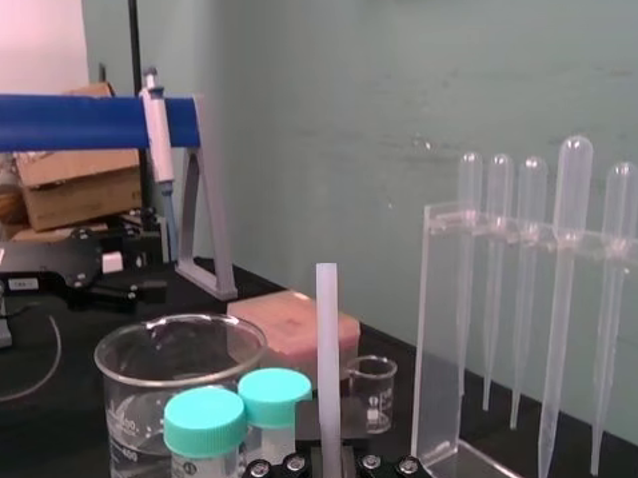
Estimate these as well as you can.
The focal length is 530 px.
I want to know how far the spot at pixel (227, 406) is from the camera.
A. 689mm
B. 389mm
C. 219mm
C

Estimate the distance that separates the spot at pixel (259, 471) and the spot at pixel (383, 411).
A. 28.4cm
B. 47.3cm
A

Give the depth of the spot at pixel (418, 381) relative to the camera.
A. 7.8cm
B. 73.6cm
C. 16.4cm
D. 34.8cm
D

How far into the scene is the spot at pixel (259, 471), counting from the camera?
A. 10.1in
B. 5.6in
B

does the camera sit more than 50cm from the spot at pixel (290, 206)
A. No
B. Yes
B

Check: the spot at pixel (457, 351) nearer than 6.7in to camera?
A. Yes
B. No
B

